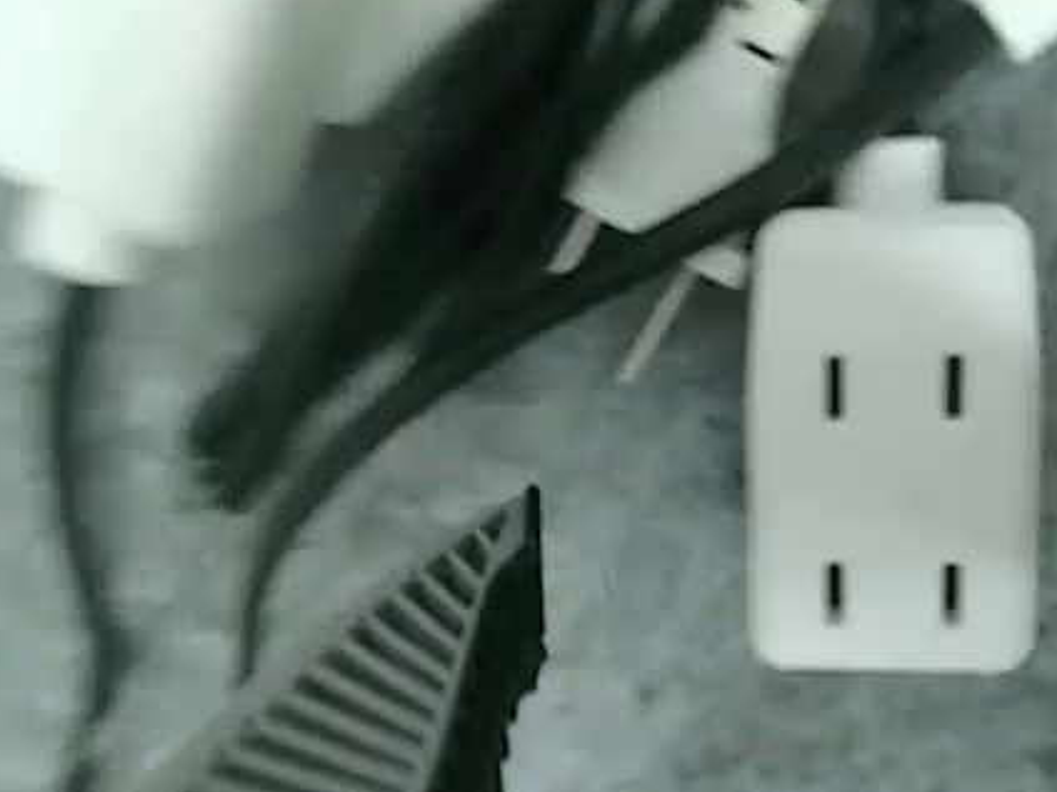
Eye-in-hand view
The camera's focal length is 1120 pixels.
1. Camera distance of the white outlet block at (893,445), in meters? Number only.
0.122
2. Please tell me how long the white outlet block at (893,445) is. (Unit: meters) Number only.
0.059
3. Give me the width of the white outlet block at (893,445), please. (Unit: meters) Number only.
0.031
